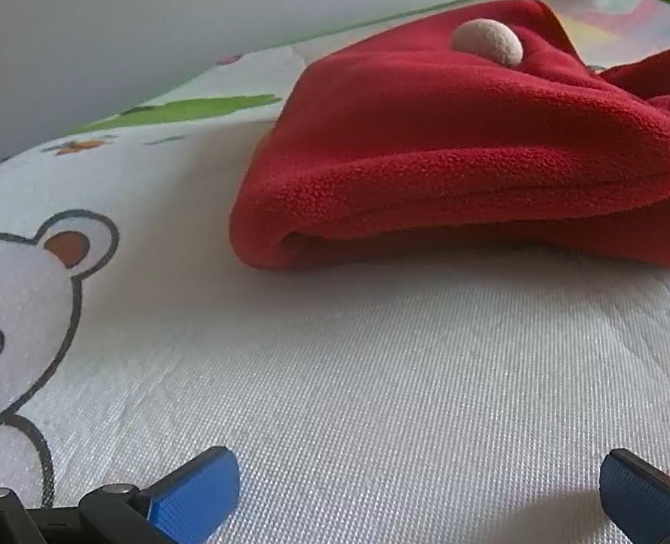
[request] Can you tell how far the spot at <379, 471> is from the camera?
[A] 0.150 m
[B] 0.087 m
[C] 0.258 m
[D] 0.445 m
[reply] A
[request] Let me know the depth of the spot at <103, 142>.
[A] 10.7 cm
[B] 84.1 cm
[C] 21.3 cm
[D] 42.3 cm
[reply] D
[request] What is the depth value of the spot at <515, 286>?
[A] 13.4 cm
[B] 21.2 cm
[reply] B
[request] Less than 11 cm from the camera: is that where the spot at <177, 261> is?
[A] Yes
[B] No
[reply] B
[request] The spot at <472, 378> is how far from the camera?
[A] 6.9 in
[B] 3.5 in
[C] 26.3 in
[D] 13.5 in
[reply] A
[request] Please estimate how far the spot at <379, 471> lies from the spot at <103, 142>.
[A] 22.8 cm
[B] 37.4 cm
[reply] B
